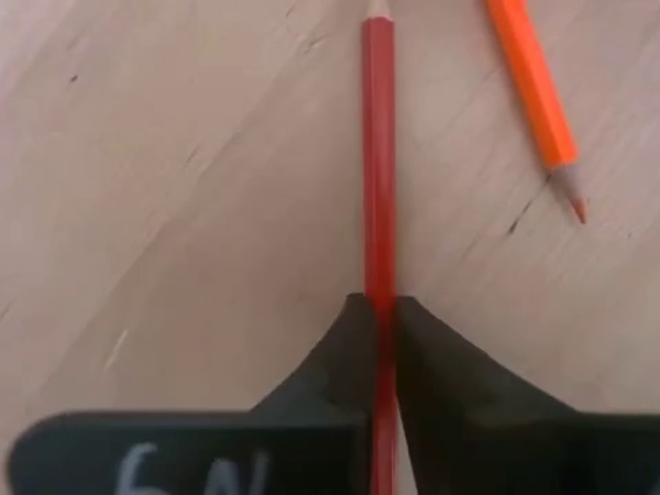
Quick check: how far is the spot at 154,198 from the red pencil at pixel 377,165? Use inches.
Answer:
around 1.8 inches
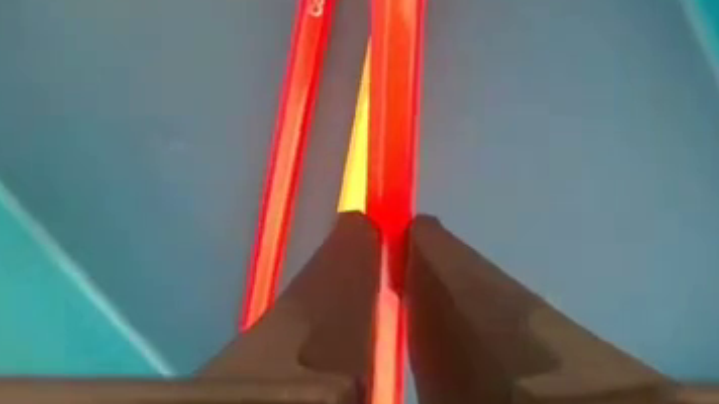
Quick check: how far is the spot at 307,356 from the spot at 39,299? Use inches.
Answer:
around 5.1 inches
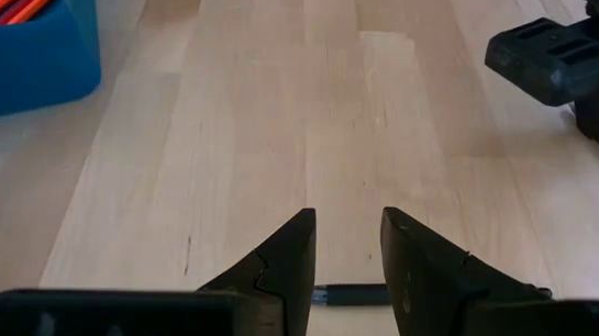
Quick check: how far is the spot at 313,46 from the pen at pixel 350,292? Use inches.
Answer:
around 7.8 inches
